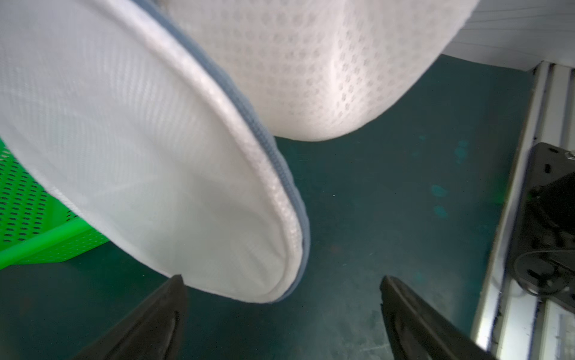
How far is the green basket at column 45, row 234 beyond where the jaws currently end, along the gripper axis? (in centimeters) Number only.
8.1
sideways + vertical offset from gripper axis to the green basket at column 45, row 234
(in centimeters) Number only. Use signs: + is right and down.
(-22.2, 4.3)
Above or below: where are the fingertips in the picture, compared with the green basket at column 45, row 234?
below
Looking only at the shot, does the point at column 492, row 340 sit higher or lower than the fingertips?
lower
